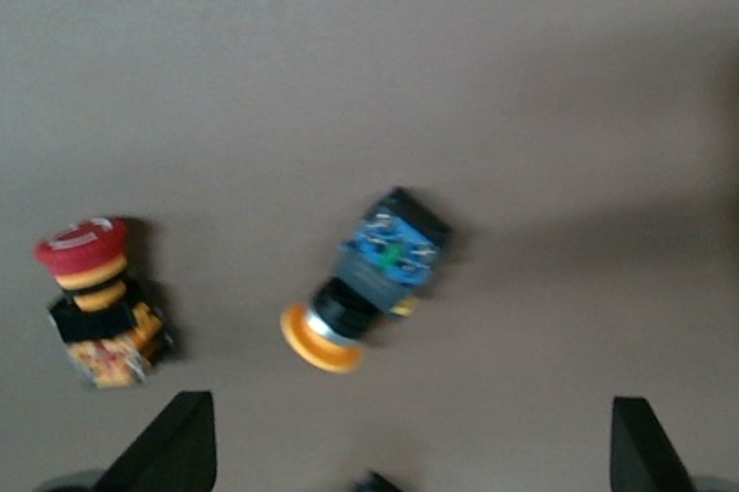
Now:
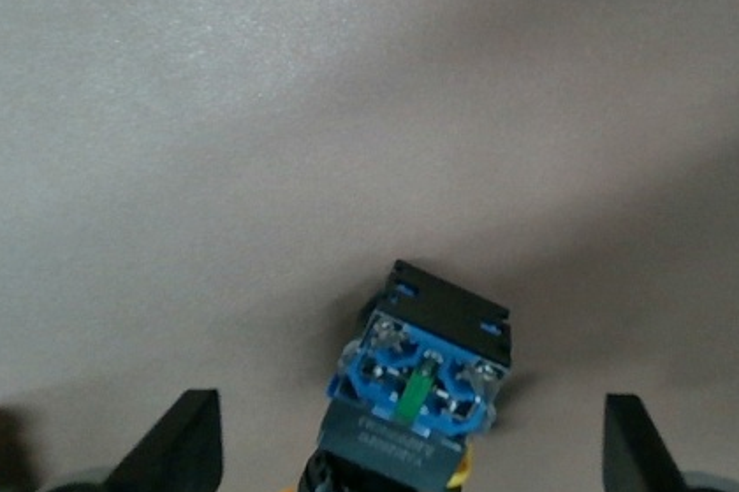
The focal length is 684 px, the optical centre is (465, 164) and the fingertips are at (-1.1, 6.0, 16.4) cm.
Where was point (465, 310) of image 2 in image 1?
[427, 220]
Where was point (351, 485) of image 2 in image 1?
[345, 298]
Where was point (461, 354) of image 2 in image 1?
[419, 240]
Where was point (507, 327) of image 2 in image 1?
[448, 235]
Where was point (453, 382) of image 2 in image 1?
[411, 254]
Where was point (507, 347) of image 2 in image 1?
[444, 243]
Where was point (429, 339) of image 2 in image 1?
[404, 228]
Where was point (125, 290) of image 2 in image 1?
[237, 168]
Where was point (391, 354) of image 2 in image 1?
[382, 231]
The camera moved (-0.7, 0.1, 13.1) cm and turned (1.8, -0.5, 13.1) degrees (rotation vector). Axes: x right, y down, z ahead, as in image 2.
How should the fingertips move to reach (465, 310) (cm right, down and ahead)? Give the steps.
In image 1: (427, 220)
Lens distortion: small
Without the rotation = (427, 220) rotated by (-1.8, 0.5, -13.1) degrees = (449, 248)
Disparity in y = 248 - 310 = -62 px
Pixels from centre = 248 - 164 = 84 px
Depth = (focal length * move down - pixels from centre * move ahead) / disparity = (684 * 0.1 - 84 * 13.1) / (-62) = (68.4 - 1100.4) / (-62) = -1032 / (-62) = 16.6 cm
Right of the camera = (x - centre x) * depth / focal length = (465 - 465) * 16.6 / 684 = 0.0 cm
Down from the camera = (y - centre y) * depth / focal length = (310 - 164) * 16.6 / 684 = 3.5 cm
Offset = (right, down, depth) - fingertips = (0.0, 3.5, 16.6) - (-1.1, 6.0, 16.4) = (1.1, -2.5, 0.2) cm
Between the fingers? no
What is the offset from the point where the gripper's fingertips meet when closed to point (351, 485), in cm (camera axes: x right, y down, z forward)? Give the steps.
In image 1: (345, 298)
Lens distortion: small
Without the rotation = (345, 298) rotated by (-1.8, 0.5, -13.1) degrees = (386, 343)
Disparity in y = 343 - 485 = -142 px
Pixels from centre = 343 - 164 = 179 px
Depth = (focal length * move down - pixels from centre * move ahead) / disparity = (684 * 0.1 - 179 * 13.1) / (-142) = (68.4 - 2344.9) / (-142) = -2276.5 / (-142) = 16.0 cm
Right of the camera = (x - centre x) * depth / focal length = (351 - 465) * 16.0 / 684 = -2.7 cm
Down from the camera = (y - centre y) * depth / focal length = (485 - 164) * 16.0 / 684 = 7.5 cm
Offset = (right, down, depth) - fingertips = (-2.7, 7.5, 16.0) - (-1.1, 6.0, 16.4) = (-1.6, 1.5, -0.4) cm
Between the fingers? maybe
